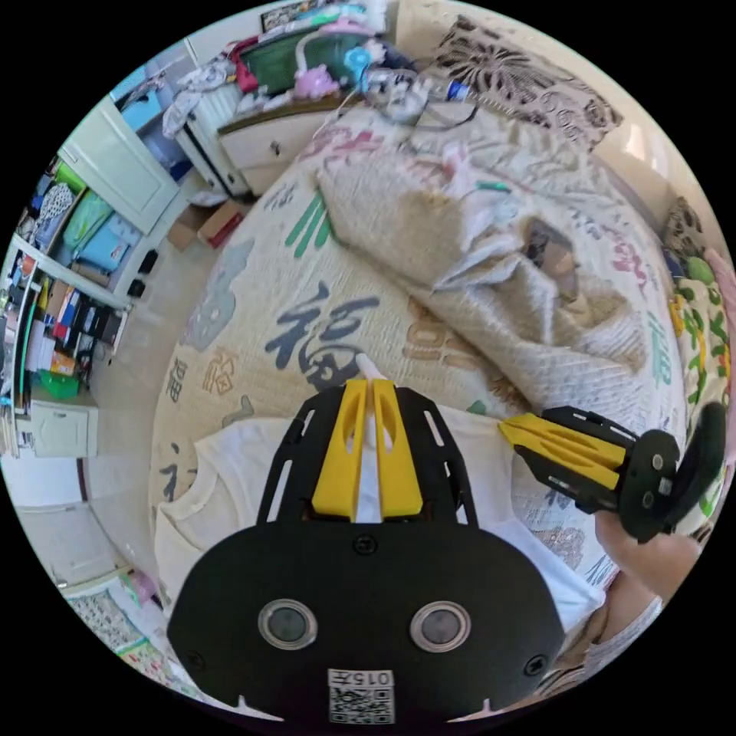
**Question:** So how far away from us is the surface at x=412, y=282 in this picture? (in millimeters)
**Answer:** 217 mm from the camera.

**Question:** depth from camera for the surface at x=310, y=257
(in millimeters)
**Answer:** Estimated at 252 mm.

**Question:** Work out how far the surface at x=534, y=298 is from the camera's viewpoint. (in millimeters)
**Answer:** Maybe 167 mm.

